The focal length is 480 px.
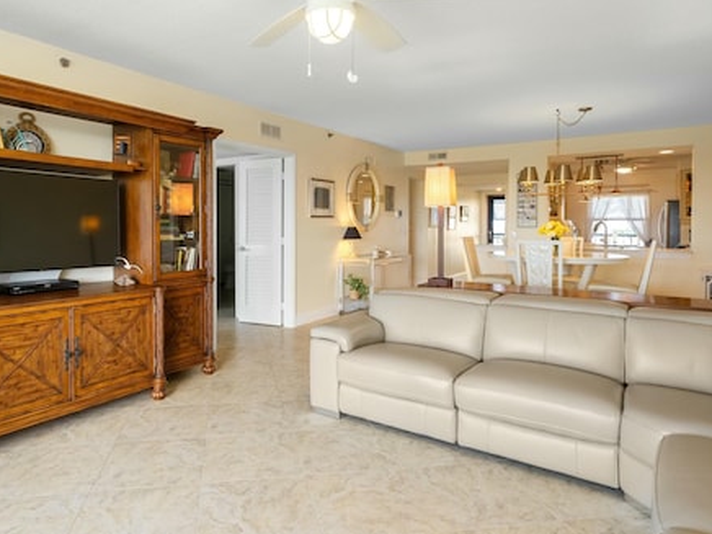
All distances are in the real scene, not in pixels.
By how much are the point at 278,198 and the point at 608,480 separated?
4.35m

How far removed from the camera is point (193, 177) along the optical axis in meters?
3.87

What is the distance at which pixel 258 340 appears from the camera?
17.1 feet

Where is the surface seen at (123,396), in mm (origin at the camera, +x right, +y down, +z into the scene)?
(-1627, 896, 3219)

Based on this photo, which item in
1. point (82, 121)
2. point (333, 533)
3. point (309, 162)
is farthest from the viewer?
point (309, 162)

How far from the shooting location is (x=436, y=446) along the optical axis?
9.48 feet

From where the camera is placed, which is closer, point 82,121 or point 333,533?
point 333,533

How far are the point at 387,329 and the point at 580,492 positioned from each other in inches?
57.2

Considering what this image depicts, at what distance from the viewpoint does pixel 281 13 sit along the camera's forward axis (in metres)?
2.79

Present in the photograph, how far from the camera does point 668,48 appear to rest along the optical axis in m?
3.65

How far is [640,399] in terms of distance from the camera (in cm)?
244

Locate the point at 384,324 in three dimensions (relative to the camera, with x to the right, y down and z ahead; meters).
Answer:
(0.18, 0.40, 3.52)

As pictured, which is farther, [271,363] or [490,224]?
[490,224]

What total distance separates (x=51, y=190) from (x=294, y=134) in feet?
10.3

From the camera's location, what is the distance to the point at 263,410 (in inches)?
129

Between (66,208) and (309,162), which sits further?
(309,162)

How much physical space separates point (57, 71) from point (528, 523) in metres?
3.90

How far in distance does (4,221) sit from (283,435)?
218 centimetres

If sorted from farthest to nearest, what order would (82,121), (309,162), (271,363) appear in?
(309,162) → (271,363) → (82,121)

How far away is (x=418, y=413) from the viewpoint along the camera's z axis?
288cm

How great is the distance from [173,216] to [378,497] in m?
2.59

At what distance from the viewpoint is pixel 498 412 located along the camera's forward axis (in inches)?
103

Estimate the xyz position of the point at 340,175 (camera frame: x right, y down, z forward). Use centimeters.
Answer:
(-25, -128, 667)
